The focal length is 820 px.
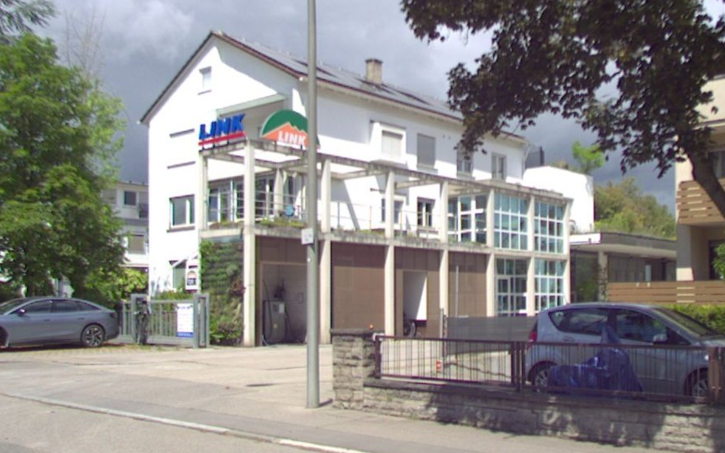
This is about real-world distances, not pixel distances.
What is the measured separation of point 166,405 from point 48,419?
1.75m

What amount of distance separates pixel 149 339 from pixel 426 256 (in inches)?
455

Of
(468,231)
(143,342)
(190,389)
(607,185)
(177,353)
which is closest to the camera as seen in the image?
(190,389)

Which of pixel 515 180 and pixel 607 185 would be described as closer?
pixel 515 180

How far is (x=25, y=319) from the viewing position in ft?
78.4

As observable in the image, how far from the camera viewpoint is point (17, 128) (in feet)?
90.7

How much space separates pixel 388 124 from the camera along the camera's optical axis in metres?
35.7

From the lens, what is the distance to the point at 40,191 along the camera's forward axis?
27836 mm

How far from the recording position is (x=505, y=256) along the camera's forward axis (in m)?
36.6

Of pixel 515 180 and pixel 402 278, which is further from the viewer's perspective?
pixel 515 180

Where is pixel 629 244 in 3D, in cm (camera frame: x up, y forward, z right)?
(-90, 4070, 1346)

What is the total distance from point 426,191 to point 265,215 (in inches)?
338

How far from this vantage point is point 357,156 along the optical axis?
34.1 m

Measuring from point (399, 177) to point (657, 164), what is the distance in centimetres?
2347

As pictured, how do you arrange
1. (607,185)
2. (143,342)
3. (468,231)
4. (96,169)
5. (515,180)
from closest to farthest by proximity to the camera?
(143,342), (96,169), (468,231), (515,180), (607,185)

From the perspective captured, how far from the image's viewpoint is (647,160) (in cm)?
832

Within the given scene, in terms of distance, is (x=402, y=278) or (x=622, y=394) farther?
(x=402, y=278)

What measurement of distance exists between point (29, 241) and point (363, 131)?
13.9 metres

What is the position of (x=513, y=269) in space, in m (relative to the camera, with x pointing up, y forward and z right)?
(-1.97, 38.89, 7.22)

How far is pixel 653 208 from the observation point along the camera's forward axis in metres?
50.2

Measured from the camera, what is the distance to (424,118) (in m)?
36.9

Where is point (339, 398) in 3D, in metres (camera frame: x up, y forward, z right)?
(-2.72, 13.31, -0.36)

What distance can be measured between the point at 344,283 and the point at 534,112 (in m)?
18.8
